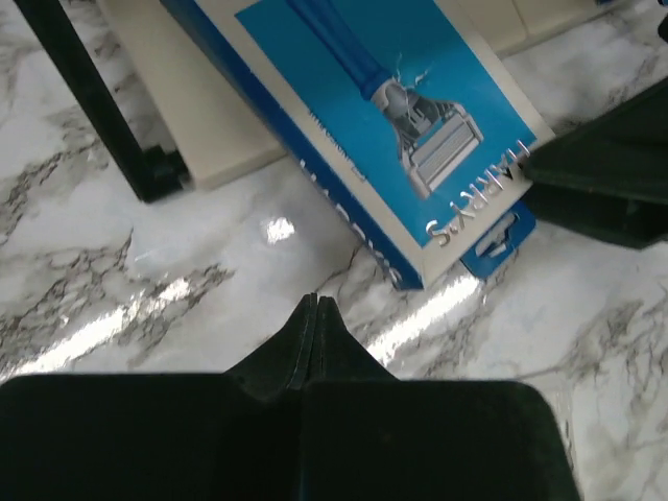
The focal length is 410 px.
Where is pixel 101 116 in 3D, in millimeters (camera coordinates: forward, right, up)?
(171, -100, 59)

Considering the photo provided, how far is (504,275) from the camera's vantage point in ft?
0.922

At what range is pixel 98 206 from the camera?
21.5 cm

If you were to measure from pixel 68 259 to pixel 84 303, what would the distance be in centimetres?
2.4

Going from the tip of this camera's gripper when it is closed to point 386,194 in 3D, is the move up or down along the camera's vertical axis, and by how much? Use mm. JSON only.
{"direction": "up", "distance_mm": 47}

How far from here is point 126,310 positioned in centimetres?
21.6

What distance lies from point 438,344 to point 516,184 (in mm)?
115

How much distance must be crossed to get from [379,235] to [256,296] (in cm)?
8.6

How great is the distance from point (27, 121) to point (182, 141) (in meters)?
0.085

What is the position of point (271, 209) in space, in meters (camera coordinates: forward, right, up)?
(0.240, -0.038, 0.027)

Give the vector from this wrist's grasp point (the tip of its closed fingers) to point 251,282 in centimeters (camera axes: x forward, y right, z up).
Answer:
(8.6, -4.3, 0.3)

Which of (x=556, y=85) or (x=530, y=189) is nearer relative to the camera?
(x=530, y=189)

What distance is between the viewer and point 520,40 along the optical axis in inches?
10.27

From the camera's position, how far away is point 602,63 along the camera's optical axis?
12.35 inches

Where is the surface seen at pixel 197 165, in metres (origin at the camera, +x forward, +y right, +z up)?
(0.200, -0.068, 0.044)

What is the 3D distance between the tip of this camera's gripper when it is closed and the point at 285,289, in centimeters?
9.4

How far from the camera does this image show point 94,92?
0.165 metres

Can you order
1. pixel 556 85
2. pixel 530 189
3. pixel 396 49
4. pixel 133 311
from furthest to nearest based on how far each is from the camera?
1. pixel 556 85
2. pixel 530 189
3. pixel 133 311
4. pixel 396 49

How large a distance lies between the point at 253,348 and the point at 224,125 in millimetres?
122

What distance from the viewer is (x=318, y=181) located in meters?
0.193

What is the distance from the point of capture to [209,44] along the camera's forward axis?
175 millimetres

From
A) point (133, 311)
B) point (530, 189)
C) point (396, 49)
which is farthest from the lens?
point (530, 189)

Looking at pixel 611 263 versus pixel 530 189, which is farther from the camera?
pixel 611 263

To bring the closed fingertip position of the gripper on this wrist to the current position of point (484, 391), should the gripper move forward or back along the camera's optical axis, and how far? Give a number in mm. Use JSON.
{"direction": "back", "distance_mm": 116}

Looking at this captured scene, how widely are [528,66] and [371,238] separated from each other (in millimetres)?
203

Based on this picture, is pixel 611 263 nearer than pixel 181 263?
No

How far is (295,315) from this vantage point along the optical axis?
0.401ft
